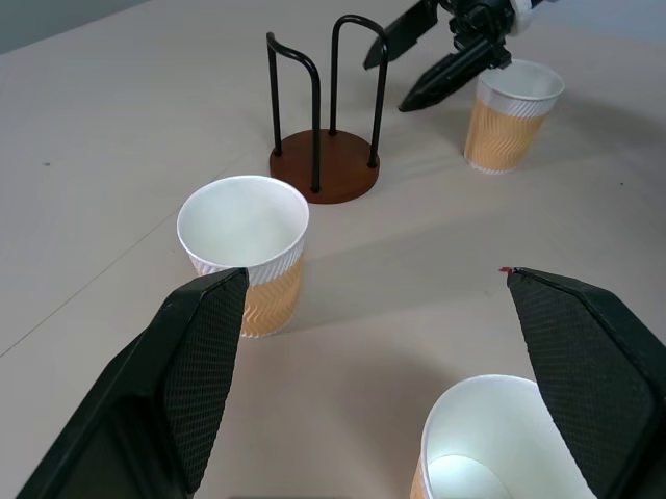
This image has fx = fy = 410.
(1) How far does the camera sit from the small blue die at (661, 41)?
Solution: Small blue die not visible
(2) Determine the distance from the point at (353, 191) to the paper cups at (246, 253).
Solution: 12.7 cm
